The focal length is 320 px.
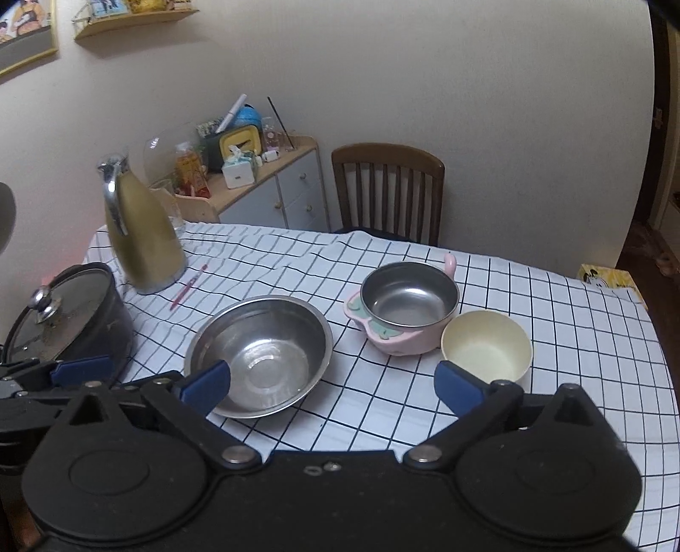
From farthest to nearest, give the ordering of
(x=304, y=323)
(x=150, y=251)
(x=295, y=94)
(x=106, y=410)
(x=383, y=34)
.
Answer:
1. (x=295, y=94)
2. (x=383, y=34)
3. (x=150, y=251)
4. (x=304, y=323)
5. (x=106, y=410)

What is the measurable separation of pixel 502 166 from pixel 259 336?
99.0 cm

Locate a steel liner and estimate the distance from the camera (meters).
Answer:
[407, 305], 0.423 meters

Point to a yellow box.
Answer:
(608, 279)

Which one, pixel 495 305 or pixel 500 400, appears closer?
pixel 500 400

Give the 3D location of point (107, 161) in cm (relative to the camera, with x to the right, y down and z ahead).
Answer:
(-40.0, -22.8, 42.2)

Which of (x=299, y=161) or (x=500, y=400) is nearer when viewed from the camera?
(x=500, y=400)

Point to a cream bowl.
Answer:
(487, 345)

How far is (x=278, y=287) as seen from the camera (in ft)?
1.76

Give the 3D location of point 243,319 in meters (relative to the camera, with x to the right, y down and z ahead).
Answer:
(-0.128, 0.042, 0.436)

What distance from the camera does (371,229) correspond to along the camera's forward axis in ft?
4.17

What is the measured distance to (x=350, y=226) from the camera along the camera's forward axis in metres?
1.32

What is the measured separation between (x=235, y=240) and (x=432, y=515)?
0.68 m

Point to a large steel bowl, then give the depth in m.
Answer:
(259, 353), 0.433 m

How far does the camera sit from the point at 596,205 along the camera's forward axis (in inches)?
32.71

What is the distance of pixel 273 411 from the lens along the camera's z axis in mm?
306

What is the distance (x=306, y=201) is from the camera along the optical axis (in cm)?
119.3

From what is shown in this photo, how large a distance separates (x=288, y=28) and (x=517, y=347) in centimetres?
124.8

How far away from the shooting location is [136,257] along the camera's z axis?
53.5 cm

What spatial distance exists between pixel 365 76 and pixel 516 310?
943 mm

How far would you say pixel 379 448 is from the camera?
30.9 centimetres
